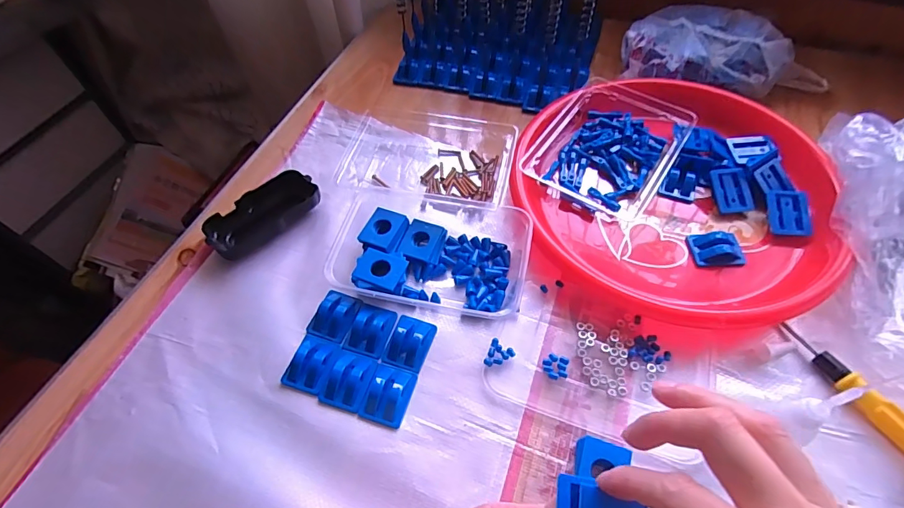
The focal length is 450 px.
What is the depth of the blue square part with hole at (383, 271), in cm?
39.4
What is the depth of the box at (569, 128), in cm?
46.3
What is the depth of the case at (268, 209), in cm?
44.2
